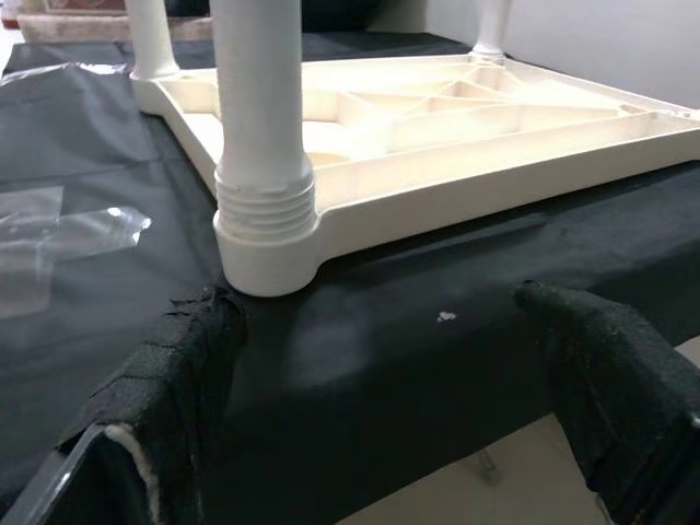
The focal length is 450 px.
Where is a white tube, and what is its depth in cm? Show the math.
Pixel: (156, 62)
Endpoints: (132, 40), (169, 37)
Span in the image = √((169 − 132)² + (40 − 37)²) = 37 px
Actual span ≈ 3.5 cm
Depth = focal length × actual span ÷ span in the image = 450 × 3.5 ÷ 37 = 42.6 cm
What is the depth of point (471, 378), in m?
0.24
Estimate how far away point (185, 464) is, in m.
0.07
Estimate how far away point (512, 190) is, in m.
0.31
